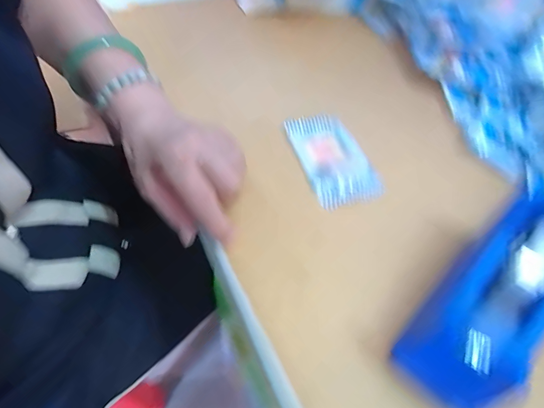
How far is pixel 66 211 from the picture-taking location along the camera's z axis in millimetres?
306

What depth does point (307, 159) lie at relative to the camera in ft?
1.112

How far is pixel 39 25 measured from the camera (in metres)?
0.318

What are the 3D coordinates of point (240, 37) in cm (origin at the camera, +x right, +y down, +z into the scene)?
(-6.1, -31.3, 65.0)

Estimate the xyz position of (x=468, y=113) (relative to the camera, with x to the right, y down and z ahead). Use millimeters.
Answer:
(226, -103, 401)

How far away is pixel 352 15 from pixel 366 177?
13.72 inches

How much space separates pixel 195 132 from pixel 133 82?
0.307 ft

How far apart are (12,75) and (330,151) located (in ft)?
0.879

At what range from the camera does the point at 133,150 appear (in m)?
0.292

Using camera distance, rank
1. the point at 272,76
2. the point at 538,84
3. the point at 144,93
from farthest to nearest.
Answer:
the point at 272,76 > the point at 538,84 > the point at 144,93

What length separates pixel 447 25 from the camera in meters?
0.435

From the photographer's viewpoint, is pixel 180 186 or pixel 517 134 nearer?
pixel 180 186

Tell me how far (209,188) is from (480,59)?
362 mm

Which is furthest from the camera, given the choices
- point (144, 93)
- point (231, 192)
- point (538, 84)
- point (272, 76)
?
point (272, 76)

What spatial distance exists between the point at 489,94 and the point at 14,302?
1.697 feet

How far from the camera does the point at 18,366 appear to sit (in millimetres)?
276

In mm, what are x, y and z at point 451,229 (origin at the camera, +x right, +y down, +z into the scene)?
(164, 24, 319)

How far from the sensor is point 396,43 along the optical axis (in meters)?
0.495

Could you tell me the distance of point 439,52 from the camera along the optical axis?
42.1cm

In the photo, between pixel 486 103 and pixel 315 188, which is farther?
pixel 486 103

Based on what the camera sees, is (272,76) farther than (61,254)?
Yes

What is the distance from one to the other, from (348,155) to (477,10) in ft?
0.888

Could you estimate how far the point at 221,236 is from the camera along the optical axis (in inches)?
10.80
